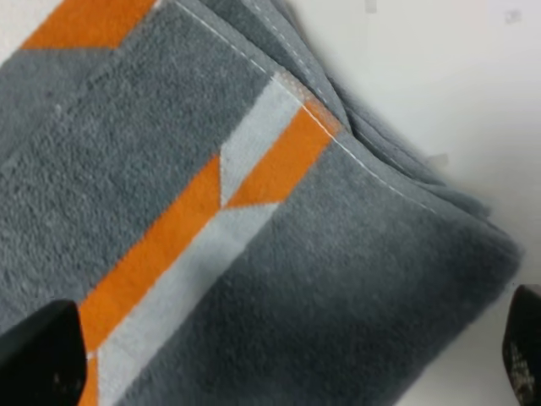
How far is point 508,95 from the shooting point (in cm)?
18.4
